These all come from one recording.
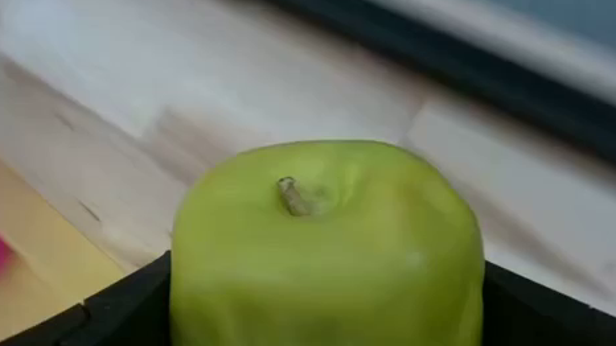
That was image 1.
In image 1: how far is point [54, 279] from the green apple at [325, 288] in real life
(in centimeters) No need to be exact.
It's about 20 centimetres.

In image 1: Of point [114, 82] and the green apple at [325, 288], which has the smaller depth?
The green apple at [325, 288], I think.

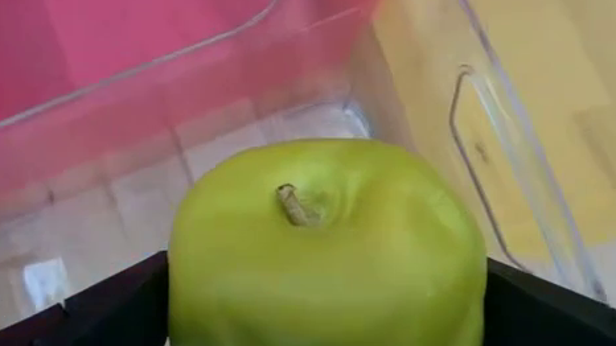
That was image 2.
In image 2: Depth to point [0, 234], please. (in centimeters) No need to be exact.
22 centimetres or so.

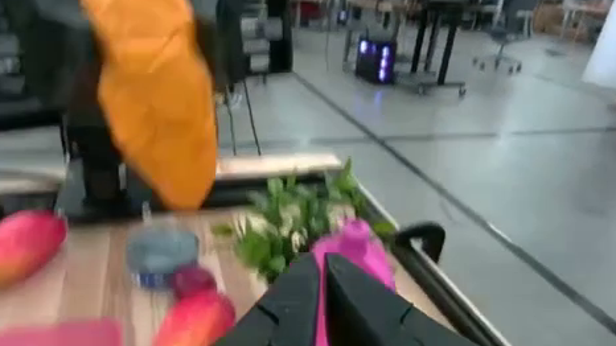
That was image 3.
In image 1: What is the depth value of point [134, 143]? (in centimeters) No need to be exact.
Estimated at 23 centimetres.

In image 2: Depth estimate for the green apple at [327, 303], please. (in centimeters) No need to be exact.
Maybe 7 centimetres.

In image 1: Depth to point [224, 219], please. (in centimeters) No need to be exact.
Close to 8 centimetres.

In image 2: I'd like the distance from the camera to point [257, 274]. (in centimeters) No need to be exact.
It's 7 centimetres away.

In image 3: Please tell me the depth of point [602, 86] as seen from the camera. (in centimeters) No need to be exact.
Approximately 559 centimetres.

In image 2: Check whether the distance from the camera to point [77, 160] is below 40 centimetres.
Yep.

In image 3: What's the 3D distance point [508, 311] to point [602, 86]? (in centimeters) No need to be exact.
Looks like 501 centimetres.

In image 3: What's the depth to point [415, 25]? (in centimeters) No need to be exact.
Close to 530 centimetres.

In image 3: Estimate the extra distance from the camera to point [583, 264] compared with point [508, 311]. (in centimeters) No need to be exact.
36 centimetres, approximately.

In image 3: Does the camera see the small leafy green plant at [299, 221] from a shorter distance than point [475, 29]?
Yep.

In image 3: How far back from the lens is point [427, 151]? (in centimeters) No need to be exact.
333 centimetres or so.

